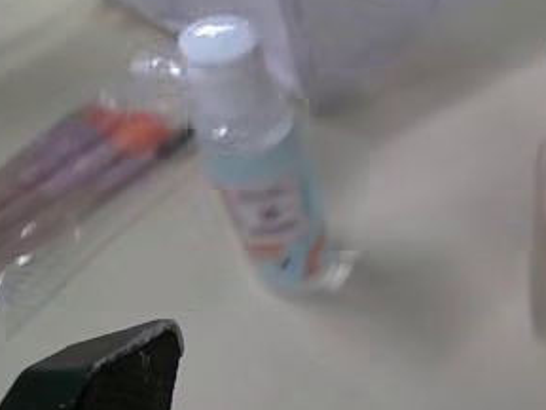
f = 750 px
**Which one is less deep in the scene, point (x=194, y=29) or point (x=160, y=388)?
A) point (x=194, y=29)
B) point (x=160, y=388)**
B

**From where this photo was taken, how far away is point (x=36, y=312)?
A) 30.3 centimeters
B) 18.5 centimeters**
A

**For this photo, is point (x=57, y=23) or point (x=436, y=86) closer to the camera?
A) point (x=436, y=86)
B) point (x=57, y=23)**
A

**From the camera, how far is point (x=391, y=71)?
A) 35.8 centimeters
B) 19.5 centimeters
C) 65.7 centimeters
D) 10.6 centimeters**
A

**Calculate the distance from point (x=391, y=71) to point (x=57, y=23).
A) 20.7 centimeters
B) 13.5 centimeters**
A

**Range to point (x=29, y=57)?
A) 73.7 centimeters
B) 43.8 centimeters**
B

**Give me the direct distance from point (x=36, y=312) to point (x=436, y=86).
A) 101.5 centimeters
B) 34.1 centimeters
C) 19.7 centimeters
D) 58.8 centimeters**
C

